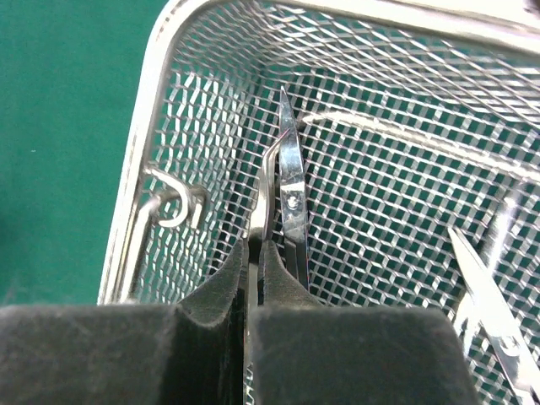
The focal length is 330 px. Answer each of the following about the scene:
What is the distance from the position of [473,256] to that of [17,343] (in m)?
0.135

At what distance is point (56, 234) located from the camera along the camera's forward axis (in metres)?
0.214

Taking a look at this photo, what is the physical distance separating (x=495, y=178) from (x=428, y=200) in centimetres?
2.4

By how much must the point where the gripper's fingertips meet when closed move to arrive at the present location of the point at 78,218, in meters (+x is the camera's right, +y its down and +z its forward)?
(-0.116, -0.011, 0.055)

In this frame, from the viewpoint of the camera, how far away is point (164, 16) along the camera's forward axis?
87 millimetres

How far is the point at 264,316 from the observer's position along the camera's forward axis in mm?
35

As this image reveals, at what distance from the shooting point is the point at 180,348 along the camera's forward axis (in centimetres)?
4.3

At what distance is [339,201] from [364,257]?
2.7 cm

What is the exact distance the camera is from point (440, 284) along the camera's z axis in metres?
0.132

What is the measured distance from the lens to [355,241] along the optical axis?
143 mm

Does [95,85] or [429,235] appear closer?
[429,235]

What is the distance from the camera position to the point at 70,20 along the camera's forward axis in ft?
0.597

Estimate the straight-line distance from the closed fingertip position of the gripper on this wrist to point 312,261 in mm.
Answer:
25

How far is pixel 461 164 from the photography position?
0.406 feet

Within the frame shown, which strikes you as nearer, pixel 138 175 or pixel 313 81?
pixel 138 175

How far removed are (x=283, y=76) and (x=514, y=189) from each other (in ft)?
0.322

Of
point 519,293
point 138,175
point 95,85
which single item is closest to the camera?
point 138,175

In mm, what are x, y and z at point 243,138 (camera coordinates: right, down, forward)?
(-13, -30, 148)

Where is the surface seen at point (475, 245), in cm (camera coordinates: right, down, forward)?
(7.7, 1.5, 12.5)

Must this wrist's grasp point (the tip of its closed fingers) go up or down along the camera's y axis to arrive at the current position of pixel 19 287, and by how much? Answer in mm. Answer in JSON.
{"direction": "down", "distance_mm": 41}

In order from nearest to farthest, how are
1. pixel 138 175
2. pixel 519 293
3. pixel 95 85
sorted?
pixel 138 175 < pixel 519 293 < pixel 95 85

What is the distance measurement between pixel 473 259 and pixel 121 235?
0.125 m

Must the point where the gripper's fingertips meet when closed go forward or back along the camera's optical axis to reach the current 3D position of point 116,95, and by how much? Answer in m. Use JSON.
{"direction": "forward", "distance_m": 0.029}

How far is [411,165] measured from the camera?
13.0 cm

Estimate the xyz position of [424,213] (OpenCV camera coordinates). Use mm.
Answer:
(60, 3, 131)

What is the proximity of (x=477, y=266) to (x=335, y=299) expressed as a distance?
59 mm

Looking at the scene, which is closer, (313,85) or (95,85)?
(313,85)
